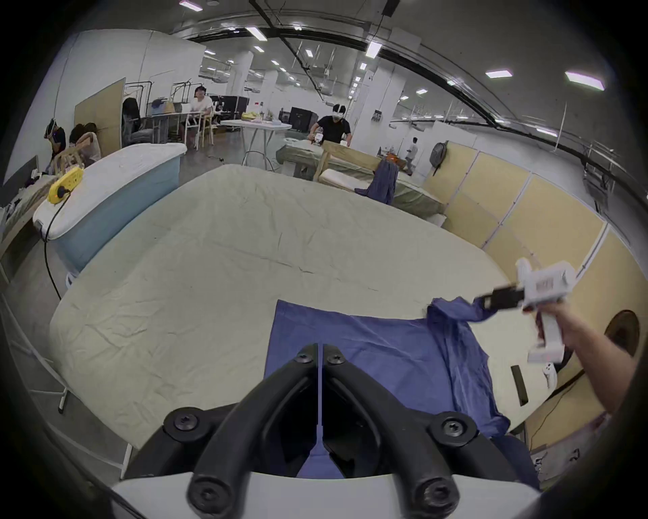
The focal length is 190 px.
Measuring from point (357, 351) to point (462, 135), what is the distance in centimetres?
398.4

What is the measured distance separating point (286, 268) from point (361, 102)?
7.060 metres

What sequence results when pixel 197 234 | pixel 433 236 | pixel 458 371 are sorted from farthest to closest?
1. pixel 433 236
2. pixel 197 234
3. pixel 458 371

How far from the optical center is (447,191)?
2373 mm

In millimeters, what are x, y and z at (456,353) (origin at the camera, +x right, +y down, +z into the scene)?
(353, 247, 394)

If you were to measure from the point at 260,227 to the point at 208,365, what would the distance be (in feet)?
1.340

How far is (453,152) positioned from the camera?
2299 mm

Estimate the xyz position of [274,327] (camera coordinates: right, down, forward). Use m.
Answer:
(-0.093, 0.126, 0.342)

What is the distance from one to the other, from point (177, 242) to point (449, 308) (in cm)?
73.0

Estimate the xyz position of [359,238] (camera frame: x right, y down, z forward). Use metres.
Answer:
(0.126, -0.079, 0.673)

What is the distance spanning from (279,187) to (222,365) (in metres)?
0.767

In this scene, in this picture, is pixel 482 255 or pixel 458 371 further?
pixel 482 255

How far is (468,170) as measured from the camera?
6.398 ft

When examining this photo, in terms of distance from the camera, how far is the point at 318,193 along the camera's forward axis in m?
0.897

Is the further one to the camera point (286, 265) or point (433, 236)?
point (433, 236)

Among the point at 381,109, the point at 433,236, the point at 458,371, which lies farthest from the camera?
the point at 381,109

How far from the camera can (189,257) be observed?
1.276ft

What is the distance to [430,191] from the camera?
281.2 centimetres

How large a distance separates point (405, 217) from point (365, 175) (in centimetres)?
109.5

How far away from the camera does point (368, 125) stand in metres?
5.231

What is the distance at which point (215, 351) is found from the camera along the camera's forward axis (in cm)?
27.0

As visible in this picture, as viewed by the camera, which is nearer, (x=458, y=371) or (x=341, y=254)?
(x=458, y=371)

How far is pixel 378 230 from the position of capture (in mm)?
776
